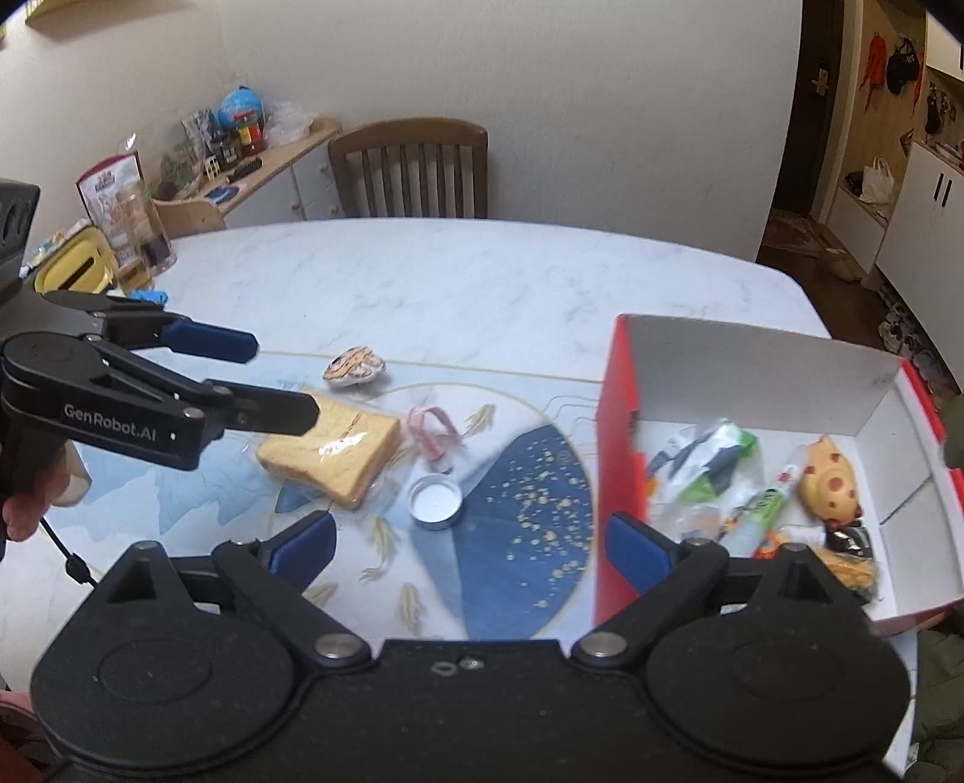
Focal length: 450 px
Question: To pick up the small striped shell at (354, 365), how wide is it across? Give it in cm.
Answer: 5.2 centimetres

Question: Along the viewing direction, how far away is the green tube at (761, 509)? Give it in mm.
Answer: 247 millimetres

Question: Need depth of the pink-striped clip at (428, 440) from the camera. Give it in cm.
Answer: 32.6 centimetres

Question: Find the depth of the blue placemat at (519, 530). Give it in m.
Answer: 0.311 metres

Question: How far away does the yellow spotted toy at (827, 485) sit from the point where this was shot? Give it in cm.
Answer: 25.2 centimetres

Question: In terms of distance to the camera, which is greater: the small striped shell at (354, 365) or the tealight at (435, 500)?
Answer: The small striped shell

